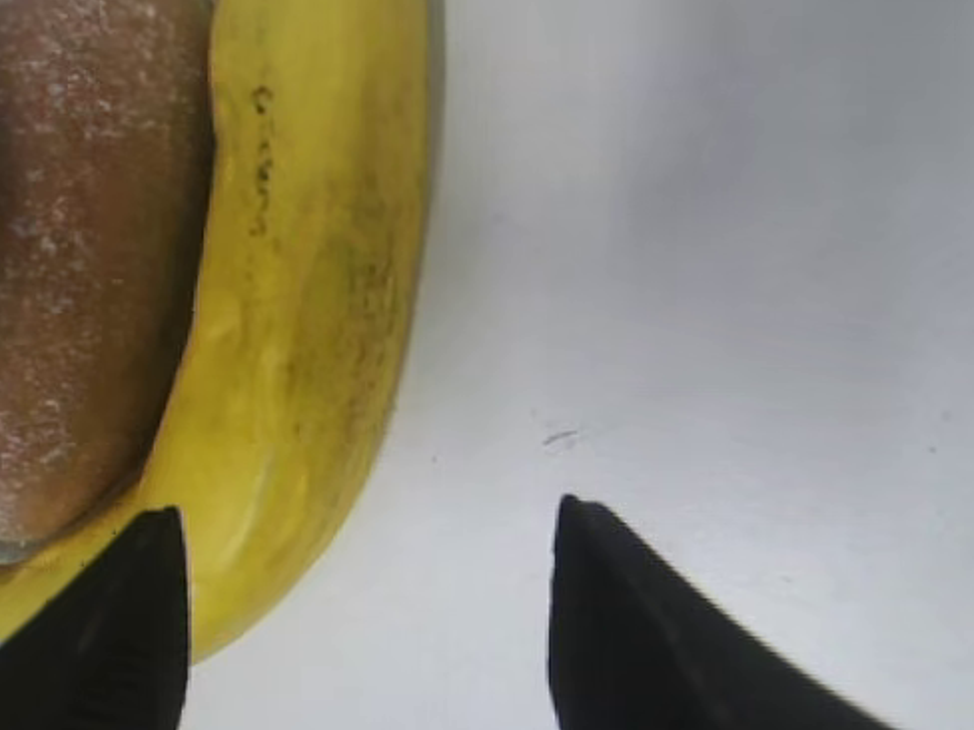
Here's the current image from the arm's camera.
how much further forward from the fingertips to the banana at (x=302, y=288)
Use a full sentence. Answer: The forward offset of the banana at (x=302, y=288) from the gripper's fingertips along the gripper's axis is 2.0 in.
Does reaching the bread at (x=32, y=226) mean moving the hand left or right? Use a full sentence. Answer: Aligning the TCP with the bread at (x=32, y=226) requires a shift to the left.
Sideways move to line up with the banana at (x=302, y=288), please. Use a full sentence. Answer: To line the gripper up with the banana at (x=302, y=288), it needs to move 0.4 in to the left.
